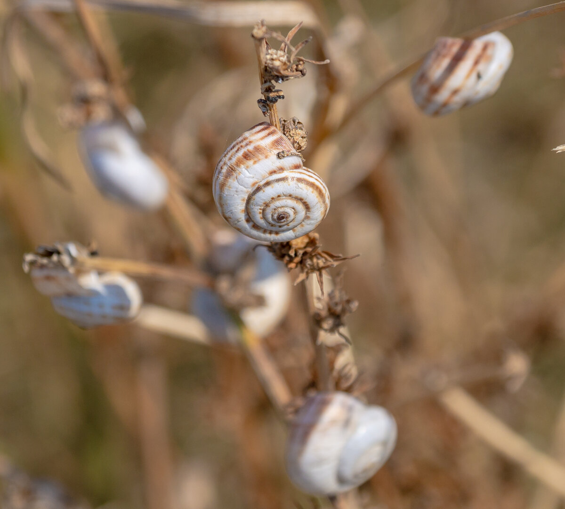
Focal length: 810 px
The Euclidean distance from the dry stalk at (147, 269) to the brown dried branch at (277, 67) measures 41 millimetres.
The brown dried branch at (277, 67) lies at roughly 93 millimetres from the camera.
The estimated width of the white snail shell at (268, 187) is 14 millimetres.
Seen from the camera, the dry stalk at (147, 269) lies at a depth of 120 millimetres.
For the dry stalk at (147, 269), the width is 2 millimetres.
